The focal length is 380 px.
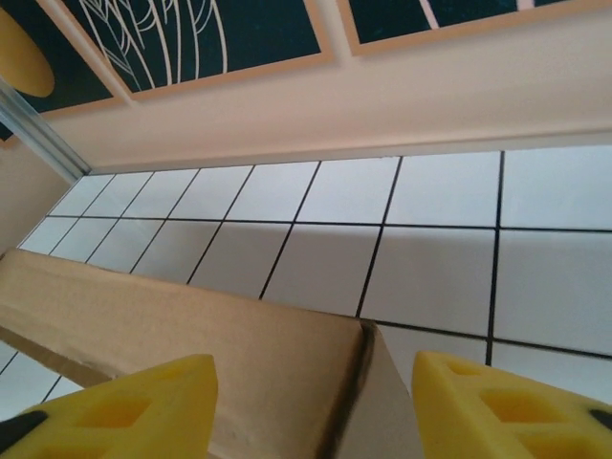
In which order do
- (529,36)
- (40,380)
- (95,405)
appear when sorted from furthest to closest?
(40,380) > (529,36) > (95,405)

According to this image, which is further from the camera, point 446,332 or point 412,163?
point 412,163

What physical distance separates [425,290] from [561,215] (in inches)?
4.95

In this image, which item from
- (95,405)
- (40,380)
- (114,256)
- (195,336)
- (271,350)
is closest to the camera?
(95,405)

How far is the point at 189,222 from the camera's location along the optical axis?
48.4 cm

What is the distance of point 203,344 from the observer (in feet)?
0.488

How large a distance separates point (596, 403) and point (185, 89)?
1.741 feet

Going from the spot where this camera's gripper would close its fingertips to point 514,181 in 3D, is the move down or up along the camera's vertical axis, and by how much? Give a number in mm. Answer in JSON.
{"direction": "up", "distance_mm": 82}

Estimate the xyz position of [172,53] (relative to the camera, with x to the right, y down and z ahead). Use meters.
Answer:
(-0.164, -0.222, 0.462)

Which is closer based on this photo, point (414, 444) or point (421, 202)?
point (414, 444)

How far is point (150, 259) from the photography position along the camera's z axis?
0.464m

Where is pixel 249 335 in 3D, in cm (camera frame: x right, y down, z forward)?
(-2.1, 3.8, 14.1)

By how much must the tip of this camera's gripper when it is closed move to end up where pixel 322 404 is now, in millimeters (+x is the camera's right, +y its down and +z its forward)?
(3, 17, 20)

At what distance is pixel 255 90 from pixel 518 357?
0.392 m

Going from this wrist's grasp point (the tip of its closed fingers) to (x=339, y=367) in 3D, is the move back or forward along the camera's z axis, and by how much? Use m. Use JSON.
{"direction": "forward", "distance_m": 0.025}

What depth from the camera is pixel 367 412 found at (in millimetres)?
122

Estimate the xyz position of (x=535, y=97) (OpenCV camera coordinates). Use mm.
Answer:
(218, -129, 354)

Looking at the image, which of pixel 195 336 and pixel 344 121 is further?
pixel 344 121

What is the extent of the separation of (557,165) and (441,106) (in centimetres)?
12.6

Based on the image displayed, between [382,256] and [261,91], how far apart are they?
0.259 metres

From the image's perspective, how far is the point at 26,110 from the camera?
2.146ft

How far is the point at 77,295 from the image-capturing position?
204 millimetres

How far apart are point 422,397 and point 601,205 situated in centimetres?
30.2

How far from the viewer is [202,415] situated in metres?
0.082

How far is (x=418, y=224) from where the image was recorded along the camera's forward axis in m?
0.349

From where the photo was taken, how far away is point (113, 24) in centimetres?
45.8

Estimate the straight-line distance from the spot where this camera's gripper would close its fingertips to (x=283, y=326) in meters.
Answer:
0.045
